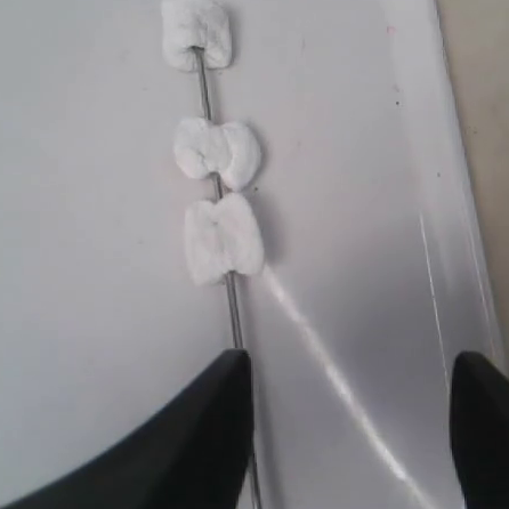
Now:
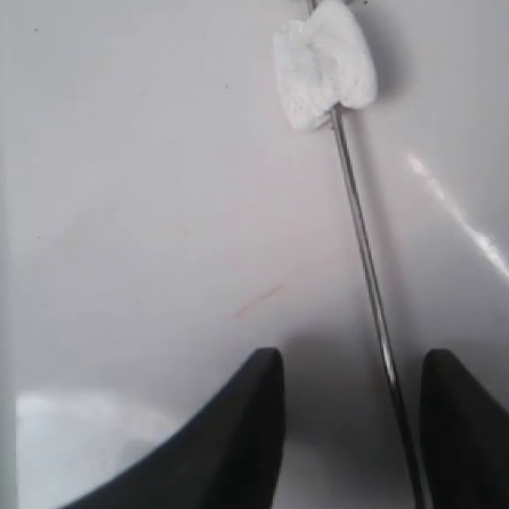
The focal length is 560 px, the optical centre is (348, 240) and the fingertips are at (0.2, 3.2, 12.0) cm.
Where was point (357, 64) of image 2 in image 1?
[251, 244]
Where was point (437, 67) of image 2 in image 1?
[305, 241]
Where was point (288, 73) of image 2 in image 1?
[195, 242]
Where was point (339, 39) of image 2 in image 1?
[239, 224]
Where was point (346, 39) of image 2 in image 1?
[244, 225]
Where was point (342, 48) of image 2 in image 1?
[241, 231]
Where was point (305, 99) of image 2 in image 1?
[207, 264]
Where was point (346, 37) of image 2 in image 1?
[244, 224]
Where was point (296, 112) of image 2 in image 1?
[199, 272]
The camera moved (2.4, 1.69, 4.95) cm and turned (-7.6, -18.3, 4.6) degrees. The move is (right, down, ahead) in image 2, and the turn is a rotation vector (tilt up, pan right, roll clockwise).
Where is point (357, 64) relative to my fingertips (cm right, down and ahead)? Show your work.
In image 1: (251, 244)
Lens distortion: small
Without the rotation = (251, 244) rotated by (7.6, 18.3, -4.6) degrees = (429, 169)
Disparity in y = 169 - 64 = 105 px
Pixels from centre = 169 - 240 = -71 px
Depth = (focal length × move down - pixels from centre × move ahead) / disparity = (560 × 1.69 - (-71) × 4.95) / 105 = (946.4 - (-351.45)) / 105 = 1297.85 / 105 = 12.4 cm
Right of the camera = (x - centre x) × depth / focal length = (357 - 348) × 12.4 / 560 = 0.2 cm
Down from the camera = (y - centre y) × depth / focal length = (64 - 240) × 12.4 / 560 = -3.9 cm
From the fingertips = (right, down, depth) - fingertips = (0.2, -3.9, 12.4) - (0.2, 3.2, 12.0) = (0.0, -7.1, 0.4) cm
Between the fingers? no
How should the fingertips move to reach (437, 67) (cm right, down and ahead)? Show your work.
In image 1: (305, 241)
Lens distortion: small
Without the rotation = (305, 241) rotated by (7.6, 18.3, -4.6) degrees = (484, 161)
Disparity in y = 161 - 67 = 94 px
Pixels from centre = 161 - 240 = -79 px
Depth = (focal length × move down - pixels from centre × move ahead) / disparity = (560 × 1.69 - (-79) × 4.95) / 94 = (946.4 - (-391.05)) / 94 = 1337.45 / 94 = 14.2 cm
Right of the camera = (x - centre x) × depth / focal length = (437 - 348) × 14.2 / 560 = 2.3 cm
Down from the camera = (y - centre y) × depth / focal length = (67 - 240) × 14.2 / 560 = -4.4 cm
From the fingertips = (right, down, depth) - fingertips = (2.3, -4.4, 14.2) - (0.2, 3.2, 12.0) = (2.1, -7.6, 2.2) cm
Between the fingers? no
